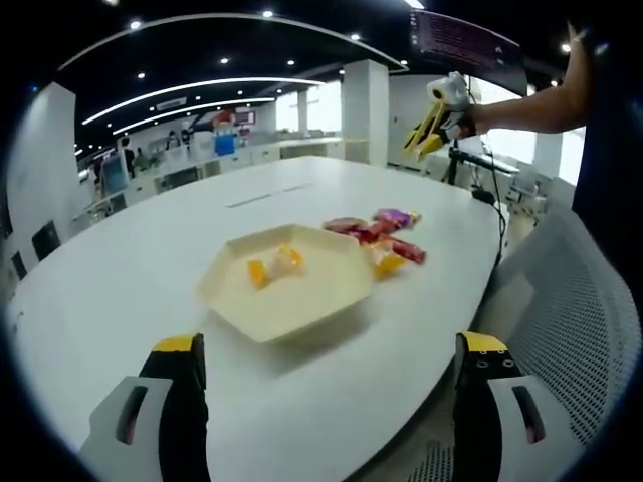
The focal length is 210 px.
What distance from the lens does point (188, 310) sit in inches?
8.48

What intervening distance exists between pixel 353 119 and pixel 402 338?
481.0cm

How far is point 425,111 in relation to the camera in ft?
12.100

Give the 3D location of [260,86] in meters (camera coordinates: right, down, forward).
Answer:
(-1.999, -4.660, 4.748)

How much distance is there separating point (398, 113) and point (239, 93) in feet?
15.296

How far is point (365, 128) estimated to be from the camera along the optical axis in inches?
154.44

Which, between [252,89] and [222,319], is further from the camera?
[252,89]

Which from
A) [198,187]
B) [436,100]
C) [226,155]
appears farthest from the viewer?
[226,155]

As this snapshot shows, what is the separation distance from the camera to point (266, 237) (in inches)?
12.84

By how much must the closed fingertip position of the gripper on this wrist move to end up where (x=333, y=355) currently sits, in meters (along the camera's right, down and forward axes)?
(0.007, 0.053, 0.054)

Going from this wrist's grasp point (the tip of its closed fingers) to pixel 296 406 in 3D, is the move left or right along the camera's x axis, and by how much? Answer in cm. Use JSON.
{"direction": "left", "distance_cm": 2.3}

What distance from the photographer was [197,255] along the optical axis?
1.064ft

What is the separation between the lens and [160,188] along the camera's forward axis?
1.844m

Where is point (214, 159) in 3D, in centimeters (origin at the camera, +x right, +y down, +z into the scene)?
(-130.4, -97.8, 203.4)

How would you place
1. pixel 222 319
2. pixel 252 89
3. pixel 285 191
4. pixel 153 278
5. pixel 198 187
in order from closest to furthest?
pixel 222 319 → pixel 153 278 → pixel 285 191 → pixel 198 187 → pixel 252 89

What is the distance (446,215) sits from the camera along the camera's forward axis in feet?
1.525

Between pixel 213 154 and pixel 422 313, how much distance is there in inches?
106.58

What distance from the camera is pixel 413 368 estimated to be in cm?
15.9

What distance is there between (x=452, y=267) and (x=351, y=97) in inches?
190.32

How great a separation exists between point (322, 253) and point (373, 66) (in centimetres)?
486.0

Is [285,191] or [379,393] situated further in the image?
[285,191]

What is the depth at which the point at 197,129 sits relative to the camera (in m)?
4.571

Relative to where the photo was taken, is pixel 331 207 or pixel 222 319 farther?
pixel 331 207

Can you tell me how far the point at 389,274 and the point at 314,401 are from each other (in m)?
0.192

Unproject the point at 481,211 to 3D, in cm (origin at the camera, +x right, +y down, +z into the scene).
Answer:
(45.2, -9.8, 50.0)

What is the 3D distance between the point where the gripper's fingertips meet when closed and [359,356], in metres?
0.081

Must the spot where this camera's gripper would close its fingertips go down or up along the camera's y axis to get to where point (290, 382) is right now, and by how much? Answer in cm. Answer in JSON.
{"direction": "down", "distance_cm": 6.8}
